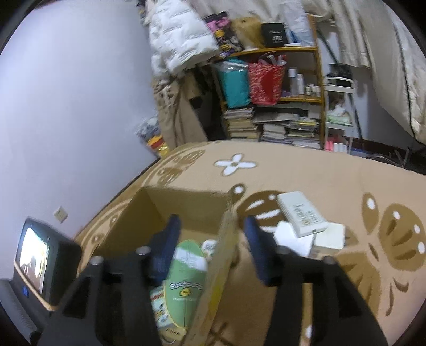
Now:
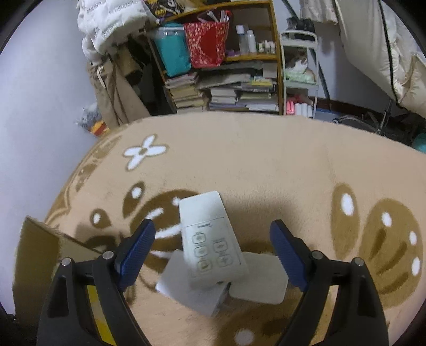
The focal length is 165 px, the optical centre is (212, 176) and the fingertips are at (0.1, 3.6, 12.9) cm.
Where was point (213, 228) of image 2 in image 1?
[305, 206]
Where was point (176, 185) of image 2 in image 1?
[270, 187]
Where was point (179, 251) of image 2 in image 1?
[284, 221]
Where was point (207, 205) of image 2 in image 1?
[297, 197]
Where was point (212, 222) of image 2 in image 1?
[303, 203]
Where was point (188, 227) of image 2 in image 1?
[289, 207]
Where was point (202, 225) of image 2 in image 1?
[298, 205]
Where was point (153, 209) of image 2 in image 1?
[256, 200]
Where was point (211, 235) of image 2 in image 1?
[305, 209]
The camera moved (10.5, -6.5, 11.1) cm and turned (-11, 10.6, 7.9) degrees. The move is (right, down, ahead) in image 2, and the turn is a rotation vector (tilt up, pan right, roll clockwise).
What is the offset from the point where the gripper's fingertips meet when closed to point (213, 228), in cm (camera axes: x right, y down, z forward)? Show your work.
Same point in image 1: (305, 206)
Lens distortion: large, but it has little effect on this depth
With the camera's turn undone = (305, 206) rotated by (11, -10.6, -7.9) degrees = (268, 163)
Shift in y = 163 − 228 = -65 px
Pixels from centre = 163 − 176 = -13 px
Depth = (focal length × move down − pixels from centre × move ahead) / shift = (165 × (-6.5) − (-13) × 11.1) / (-65) = (-1072.5 − (-144.3)) / (-65) = -928.2 / (-65) = 14.3 cm
Right of the camera ≈ 0.2 cm
Down from the camera ≈ 4.6 cm
From the fingertips = (right, down, depth) − fingertips = (0.2, 4.6, 14.3) − (0.1, 3.6, 12.9) = (0.1, 1.0, 1.4) cm
Between the fingers? maybe
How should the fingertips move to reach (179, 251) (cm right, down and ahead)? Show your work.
Same point in image 1: (284, 221)
Lens distortion: too large to triangulate
Depth ≈ 15.0 cm
Right of the camera ≈ -3.3 cm
Down from the camera ≈ 7.5 cm
From the fingertips = (right, down, depth) − fingertips = (-3.3, 7.5, 15.0) − (0.1, 3.6, 12.9) = (-3.4, 3.9, 2.1) cm
Between the fingers? no
